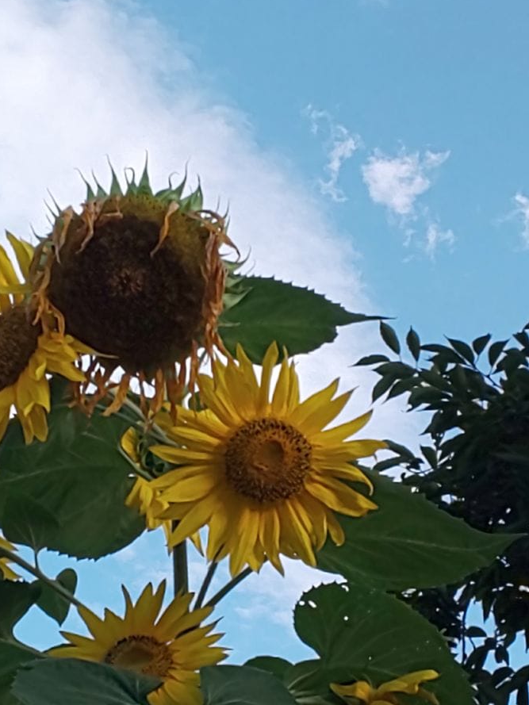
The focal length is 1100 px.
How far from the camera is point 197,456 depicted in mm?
771

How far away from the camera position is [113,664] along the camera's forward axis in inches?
29.6

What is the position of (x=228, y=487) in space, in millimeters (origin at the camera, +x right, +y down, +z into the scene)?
(-26, 96, 784)

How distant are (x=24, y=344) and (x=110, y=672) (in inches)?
8.6

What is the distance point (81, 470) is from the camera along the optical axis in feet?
2.73

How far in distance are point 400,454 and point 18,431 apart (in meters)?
1.52

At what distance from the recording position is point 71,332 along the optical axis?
703 mm

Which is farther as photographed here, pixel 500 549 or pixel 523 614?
pixel 523 614

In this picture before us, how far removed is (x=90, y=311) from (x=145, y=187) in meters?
0.09

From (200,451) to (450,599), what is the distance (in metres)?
1.38

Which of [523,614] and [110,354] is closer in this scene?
[110,354]

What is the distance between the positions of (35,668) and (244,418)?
0.24 meters

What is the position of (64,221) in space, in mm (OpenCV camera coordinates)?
(-124, -81, 685)

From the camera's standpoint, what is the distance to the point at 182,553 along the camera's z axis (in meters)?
0.80

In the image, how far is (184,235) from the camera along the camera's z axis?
2.31 feet

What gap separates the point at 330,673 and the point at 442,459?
1.43 metres

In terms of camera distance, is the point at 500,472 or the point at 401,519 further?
the point at 500,472

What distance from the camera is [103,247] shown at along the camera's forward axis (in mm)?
688

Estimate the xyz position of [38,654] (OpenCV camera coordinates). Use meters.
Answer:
(-0.16, 0.21, 0.75)

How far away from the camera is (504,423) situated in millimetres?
2016

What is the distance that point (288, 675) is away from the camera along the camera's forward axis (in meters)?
0.79
